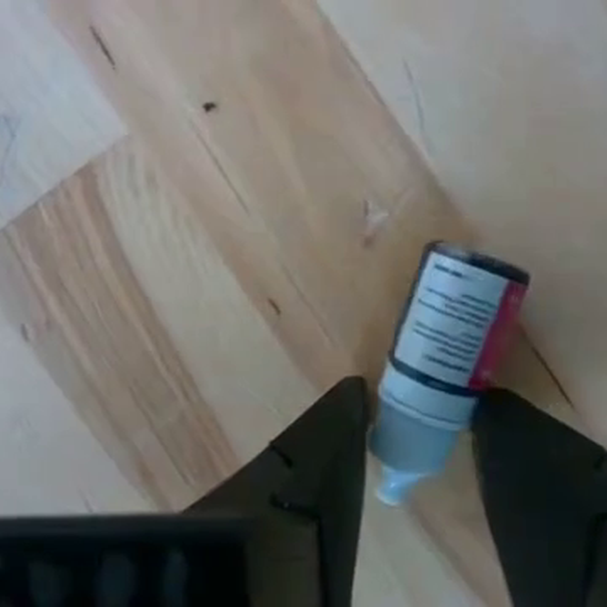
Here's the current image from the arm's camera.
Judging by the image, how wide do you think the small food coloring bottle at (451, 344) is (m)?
Approx. 0.017 metres
